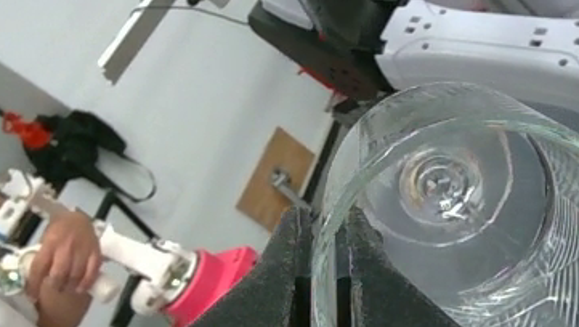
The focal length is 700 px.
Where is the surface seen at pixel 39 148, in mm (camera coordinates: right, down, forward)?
(-885, -55, 2530)

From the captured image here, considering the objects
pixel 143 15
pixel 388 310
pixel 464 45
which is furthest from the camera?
pixel 143 15

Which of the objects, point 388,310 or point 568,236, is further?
point 568,236

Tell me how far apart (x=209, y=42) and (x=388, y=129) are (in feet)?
9.327

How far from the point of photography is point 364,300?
92mm

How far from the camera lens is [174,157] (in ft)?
8.966

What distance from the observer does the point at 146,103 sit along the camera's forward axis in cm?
271.7

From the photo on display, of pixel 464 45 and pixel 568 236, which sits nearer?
pixel 568 236

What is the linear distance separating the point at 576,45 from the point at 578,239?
1.170ft

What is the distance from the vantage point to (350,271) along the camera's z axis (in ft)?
0.338

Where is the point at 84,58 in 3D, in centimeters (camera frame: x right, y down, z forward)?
(-75.6, -39.0, 262.0)

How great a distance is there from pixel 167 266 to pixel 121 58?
14.48 inches

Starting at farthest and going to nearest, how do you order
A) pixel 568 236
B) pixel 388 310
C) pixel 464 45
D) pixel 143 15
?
pixel 143 15 > pixel 464 45 > pixel 568 236 > pixel 388 310

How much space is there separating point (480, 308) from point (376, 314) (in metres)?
0.075

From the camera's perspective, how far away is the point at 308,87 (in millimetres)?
3144

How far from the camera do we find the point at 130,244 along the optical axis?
3.586 feet

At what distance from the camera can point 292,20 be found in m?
0.557

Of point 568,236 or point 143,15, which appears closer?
point 568,236

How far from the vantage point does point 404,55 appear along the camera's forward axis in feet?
1.764

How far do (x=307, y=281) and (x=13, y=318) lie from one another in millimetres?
976

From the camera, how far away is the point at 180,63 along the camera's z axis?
2830 millimetres

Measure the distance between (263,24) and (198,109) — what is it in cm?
228.6

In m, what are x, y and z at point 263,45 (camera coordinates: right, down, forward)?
(-0.108, -0.516, 3.057)
